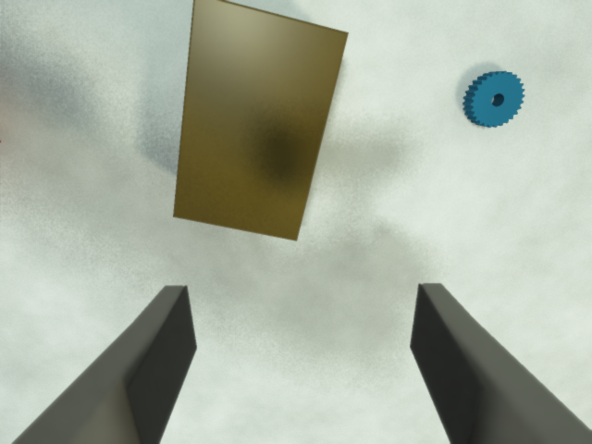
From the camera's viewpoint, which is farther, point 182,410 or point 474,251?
point 182,410

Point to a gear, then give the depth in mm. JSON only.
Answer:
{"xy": [501, 102], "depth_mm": 168}

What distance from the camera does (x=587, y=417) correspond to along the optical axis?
265 millimetres

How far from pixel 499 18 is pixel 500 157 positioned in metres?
0.07

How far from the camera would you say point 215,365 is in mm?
238

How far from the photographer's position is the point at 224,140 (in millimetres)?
138

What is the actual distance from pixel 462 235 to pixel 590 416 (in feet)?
0.67

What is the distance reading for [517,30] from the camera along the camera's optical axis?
0.534 feet

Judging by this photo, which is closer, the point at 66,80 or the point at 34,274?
the point at 66,80

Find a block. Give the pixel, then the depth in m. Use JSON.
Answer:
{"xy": [253, 117], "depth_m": 0.135}

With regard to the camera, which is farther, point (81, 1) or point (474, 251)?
point (474, 251)

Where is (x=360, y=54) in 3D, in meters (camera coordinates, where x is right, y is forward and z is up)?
(0.031, 0.165, 0.082)

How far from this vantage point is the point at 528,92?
17.4 centimetres

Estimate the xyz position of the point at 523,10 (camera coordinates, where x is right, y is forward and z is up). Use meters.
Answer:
(0.107, 0.160, 0.100)

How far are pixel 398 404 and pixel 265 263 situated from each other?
15.6 centimetres

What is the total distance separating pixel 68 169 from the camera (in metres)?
0.18

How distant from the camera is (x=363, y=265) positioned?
21.0 cm

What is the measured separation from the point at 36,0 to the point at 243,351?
0.732 ft

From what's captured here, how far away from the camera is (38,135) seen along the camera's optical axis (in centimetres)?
17.7
